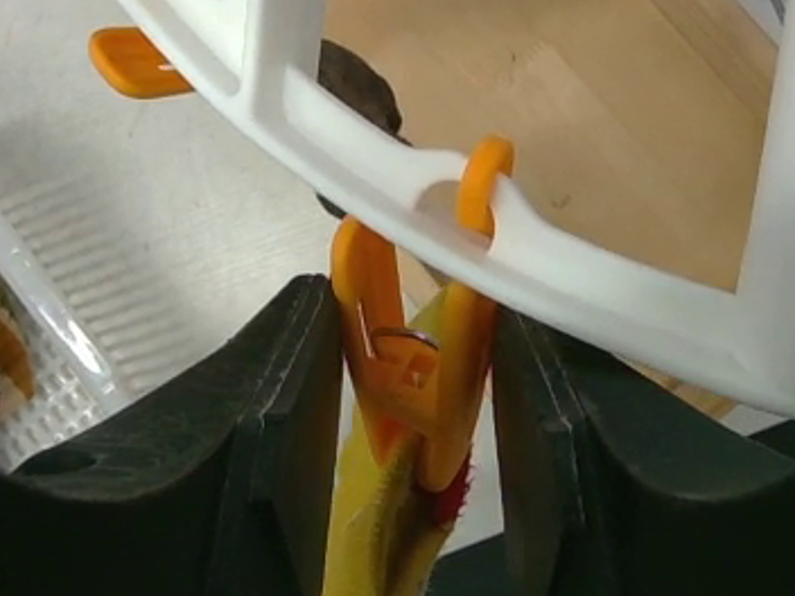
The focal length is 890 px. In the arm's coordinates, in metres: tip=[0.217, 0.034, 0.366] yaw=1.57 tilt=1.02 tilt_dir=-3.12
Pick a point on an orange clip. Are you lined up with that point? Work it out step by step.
Orange clip: at (416, 382)
Spot straight below the gripper: (433, 303)
Gap right in the picture ≈ 0.003 m
Gap up in the picture ≈ -0.014 m
Picture right, in the arm's axes = (cos(yaw), sin(yaw)) = (cos(1.57), sin(1.57)) = (0.001, 1.000)
Picture up, in the arm's axes = (-sin(yaw), cos(yaw)) = (-1.000, 0.001)
Move = gap right × picture right + gap up × picture up = 0.003 × (0.001, 1.000) + (-0.014) × (-1.000, 0.001) = (0.014, 0.003) m
Goal = tip + move = (0.217, 0.034) + (0.014, 0.003) = (0.231, 0.037) m
Distance to move = √(0.014² + 0.003²) = 0.014 m
Lined up (within 0.02 m)? 0.014 < 0.02, so yes
